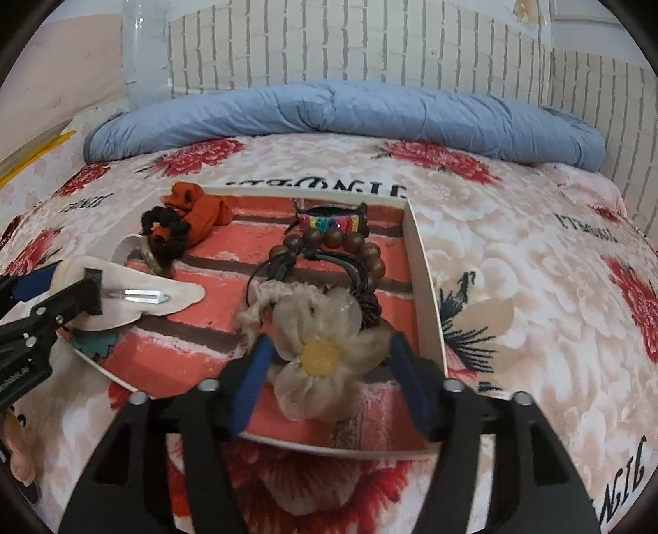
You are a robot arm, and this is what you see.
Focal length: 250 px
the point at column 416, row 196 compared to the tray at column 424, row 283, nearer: The tray at column 424, row 283
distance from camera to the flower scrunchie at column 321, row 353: 12.7 cm
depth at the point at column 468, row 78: 72.4 cm
